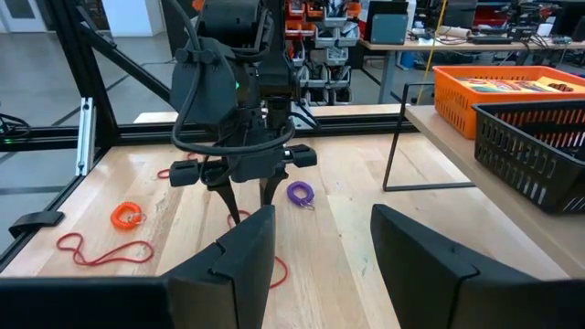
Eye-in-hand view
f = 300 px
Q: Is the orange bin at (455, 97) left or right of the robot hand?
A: right
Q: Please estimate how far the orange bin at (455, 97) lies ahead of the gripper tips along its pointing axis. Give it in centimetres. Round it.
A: 25
